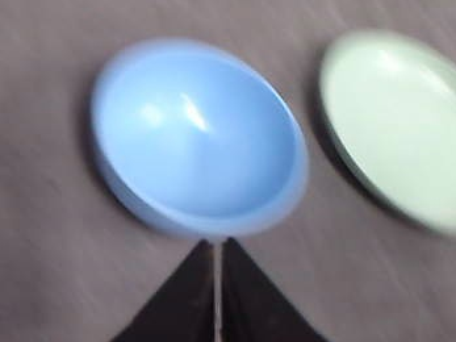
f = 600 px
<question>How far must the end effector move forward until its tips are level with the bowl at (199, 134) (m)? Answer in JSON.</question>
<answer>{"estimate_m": 0.279}</answer>
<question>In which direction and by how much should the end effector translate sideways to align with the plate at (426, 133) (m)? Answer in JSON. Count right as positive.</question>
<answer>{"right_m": 0.183}</answer>
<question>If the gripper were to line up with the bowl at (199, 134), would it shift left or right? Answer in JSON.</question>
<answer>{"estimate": "left"}</answer>
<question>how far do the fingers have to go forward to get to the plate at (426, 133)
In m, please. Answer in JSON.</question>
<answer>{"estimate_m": 0.384}</answer>
